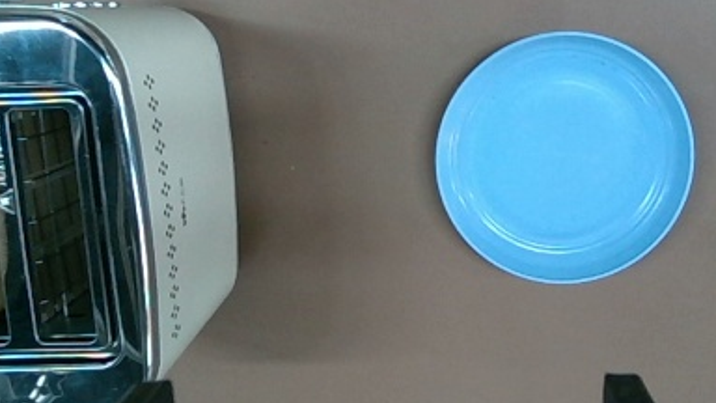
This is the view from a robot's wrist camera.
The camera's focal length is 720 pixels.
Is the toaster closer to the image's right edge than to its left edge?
no

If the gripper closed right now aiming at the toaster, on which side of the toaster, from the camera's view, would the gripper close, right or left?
right

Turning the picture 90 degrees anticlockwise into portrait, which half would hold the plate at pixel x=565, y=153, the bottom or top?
top

